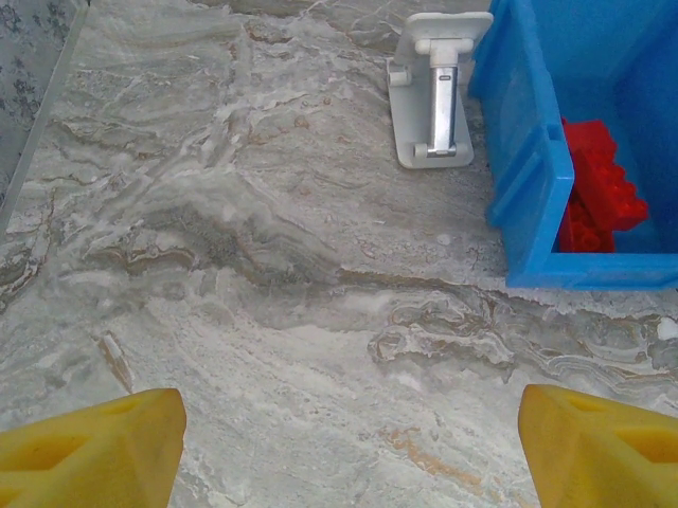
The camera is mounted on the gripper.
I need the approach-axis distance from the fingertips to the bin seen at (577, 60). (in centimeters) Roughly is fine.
36 cm
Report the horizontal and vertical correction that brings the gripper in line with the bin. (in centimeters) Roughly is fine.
21 cm right / 7 cm up
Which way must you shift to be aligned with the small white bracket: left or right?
right
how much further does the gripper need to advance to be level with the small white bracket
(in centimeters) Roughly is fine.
28 cm
